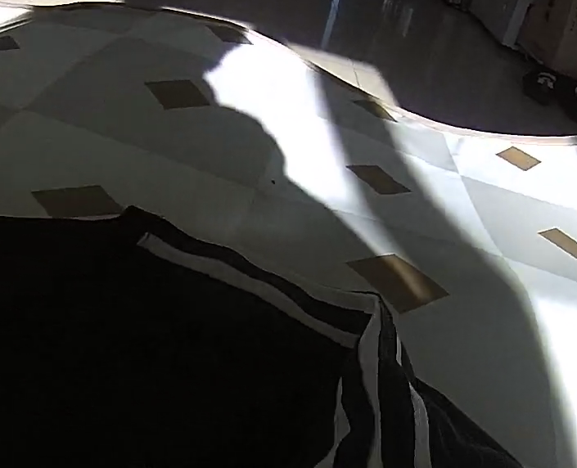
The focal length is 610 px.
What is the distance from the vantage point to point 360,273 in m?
0.306

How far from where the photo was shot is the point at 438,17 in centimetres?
252.3

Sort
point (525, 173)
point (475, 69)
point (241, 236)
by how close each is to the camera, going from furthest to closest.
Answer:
point (475, 69), point (525, 173), point (241, 236)

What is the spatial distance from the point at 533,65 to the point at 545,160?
163.8cm

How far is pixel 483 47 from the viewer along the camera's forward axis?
2208 millimetres

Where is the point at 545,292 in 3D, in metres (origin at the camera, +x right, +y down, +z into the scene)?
(0.163, 0.030, 0.357)

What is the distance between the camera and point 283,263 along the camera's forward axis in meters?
0.294

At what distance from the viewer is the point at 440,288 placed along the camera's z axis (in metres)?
0.314

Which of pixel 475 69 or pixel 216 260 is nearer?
pixel 216 260

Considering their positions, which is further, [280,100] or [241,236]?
[280,100]

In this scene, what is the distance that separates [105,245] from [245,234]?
9.3 cm

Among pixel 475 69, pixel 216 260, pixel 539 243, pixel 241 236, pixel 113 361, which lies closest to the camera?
pixel 113 361

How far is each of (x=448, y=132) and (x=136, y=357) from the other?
0.536 meters

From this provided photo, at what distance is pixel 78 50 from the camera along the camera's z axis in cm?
48.6

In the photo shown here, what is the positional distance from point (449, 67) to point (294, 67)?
1.434 metres

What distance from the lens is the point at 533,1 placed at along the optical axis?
2069mm

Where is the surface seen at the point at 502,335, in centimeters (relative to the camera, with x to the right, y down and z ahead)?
(11.3, 4.8, 30.1)

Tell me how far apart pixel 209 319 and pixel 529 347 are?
0.576 ft

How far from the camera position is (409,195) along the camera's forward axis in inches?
18.80

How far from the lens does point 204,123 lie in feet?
1.459

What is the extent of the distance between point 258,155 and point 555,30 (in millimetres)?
1833

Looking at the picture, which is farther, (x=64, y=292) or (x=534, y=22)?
(x=534, y=22)

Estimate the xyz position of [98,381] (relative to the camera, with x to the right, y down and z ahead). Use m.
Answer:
(-0.063, 0.049, 0.190)
